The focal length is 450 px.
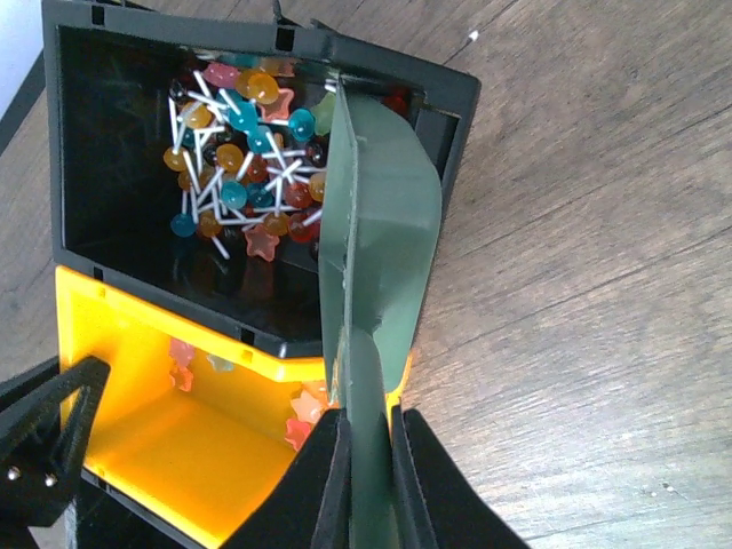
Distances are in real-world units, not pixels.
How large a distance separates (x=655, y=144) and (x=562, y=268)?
0.202 ft

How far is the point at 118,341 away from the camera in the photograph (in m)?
0.256

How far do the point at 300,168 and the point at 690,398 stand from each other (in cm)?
21.1

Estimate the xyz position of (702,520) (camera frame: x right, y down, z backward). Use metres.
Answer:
(0.155, 0.113, -0.203)

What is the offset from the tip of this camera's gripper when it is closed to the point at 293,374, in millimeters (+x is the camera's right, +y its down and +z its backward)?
(-30, 7, -88)

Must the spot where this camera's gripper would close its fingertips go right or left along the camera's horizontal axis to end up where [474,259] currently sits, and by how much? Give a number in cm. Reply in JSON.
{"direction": "right", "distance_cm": 5.2}

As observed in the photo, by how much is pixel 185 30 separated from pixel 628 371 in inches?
9.15

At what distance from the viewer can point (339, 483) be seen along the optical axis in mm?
65

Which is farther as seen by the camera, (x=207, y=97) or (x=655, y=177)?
(x=207, y=97)

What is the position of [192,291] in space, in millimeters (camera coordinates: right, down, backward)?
(-79, 8, -205)

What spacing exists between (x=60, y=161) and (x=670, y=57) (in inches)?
10.42

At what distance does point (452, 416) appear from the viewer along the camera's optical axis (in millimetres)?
243

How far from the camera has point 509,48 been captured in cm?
19.1

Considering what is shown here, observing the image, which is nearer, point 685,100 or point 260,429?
point 685,100

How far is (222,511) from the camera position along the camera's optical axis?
232 mm

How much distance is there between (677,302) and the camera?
18.7cm

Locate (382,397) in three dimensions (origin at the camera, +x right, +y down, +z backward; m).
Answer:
(0.004, 0.025, -0.091)

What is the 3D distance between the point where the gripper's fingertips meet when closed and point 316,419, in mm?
176

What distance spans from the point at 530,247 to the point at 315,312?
0.342 ft

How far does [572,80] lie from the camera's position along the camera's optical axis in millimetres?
184

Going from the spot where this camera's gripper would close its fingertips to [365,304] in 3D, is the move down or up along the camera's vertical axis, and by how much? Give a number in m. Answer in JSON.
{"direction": "up", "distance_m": 0.027}

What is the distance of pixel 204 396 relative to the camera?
303mm

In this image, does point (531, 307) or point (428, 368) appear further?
point (428, 368)

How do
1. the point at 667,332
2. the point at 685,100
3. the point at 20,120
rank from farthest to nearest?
the point at 20,120 > the point at 667,332 > the point at 685,100

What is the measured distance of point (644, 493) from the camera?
210 millimetres

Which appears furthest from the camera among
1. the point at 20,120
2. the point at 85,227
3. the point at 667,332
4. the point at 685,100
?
the point at 20,120

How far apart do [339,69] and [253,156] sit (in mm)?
98
